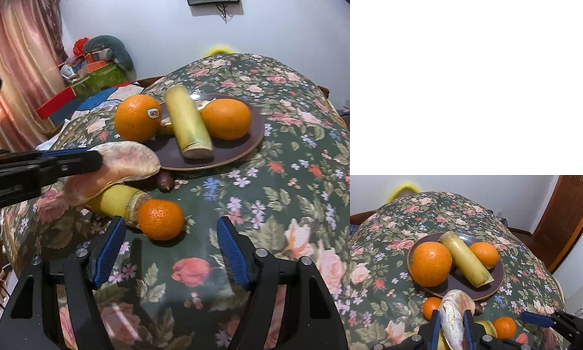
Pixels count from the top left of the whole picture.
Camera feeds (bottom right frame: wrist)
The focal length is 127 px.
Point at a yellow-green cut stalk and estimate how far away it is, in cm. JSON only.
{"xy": [466, 259], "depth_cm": 20.1}
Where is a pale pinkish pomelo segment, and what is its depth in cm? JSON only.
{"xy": [454, 320], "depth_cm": 10.7}
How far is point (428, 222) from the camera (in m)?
0.38
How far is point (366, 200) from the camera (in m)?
0.93
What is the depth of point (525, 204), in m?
1.46
